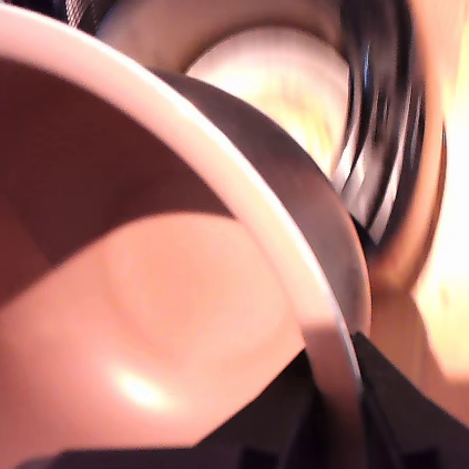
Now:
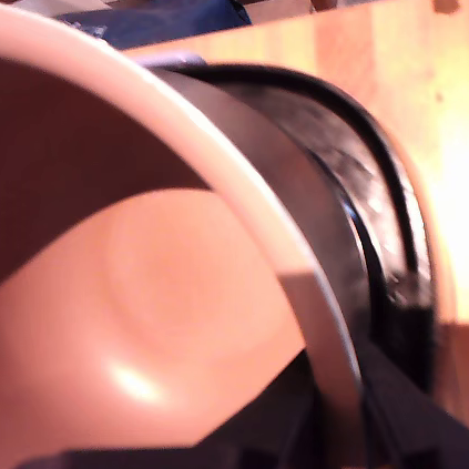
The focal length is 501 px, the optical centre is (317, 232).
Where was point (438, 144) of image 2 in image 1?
[455, 52]
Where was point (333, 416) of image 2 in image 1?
on the gripper
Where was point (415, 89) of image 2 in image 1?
[444, 0]
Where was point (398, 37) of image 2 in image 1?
out of view
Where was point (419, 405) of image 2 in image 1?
on the gripper
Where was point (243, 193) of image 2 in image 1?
moved
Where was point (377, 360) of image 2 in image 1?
on the gripper
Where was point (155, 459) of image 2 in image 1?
on the gripper
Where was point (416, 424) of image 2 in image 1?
on the gripper
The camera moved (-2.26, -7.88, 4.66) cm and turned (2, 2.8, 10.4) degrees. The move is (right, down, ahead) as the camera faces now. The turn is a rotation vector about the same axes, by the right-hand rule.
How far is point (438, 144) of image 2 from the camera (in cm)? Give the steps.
Match in image 1: (455, 52)
Lens distortion: small
Without the rotation = (455, 52) rotated by (-2, -2.8, -10.4) degrees = (395, 54)
Disparity in y = 54 - 144 = -90 px
Pixels from centre = 54 - 232 = -178 px
Depth = (focal length * move down - pixels from centre * move ahead) / disparity = (501 * (-7.88) - (-178) * 4.66) / (-90) = (-3947.88 - (-829.48)) / (-90) = -3118.4 / (-90) = 34.6 cm
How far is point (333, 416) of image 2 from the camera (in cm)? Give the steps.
Match in image 1: it moves with the camera, so can't triangulate
Estimated depth ~ 10.0 cm
